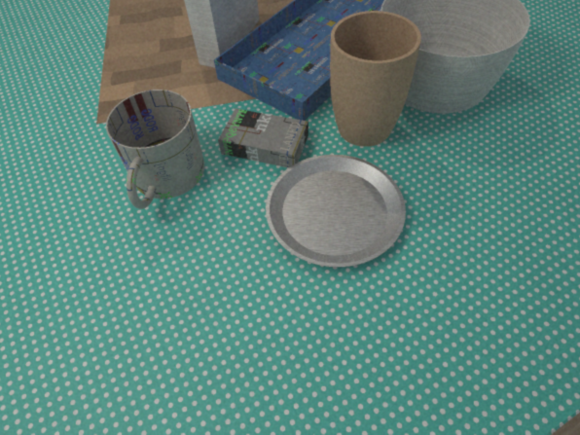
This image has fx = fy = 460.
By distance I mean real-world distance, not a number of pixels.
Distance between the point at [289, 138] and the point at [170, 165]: 5.9 inches
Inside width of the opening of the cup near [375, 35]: 3.5 inches
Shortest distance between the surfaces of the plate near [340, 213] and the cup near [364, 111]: 1.1 inches
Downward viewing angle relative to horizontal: 55 deg
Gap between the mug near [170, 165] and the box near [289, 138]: 0.9 inches
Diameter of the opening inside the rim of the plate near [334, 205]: 5.8 inches
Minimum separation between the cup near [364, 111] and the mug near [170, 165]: 6.5 inches
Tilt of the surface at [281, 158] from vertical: 1 deg
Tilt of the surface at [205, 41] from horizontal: 90 deg
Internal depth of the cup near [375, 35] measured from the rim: 5.3 inches
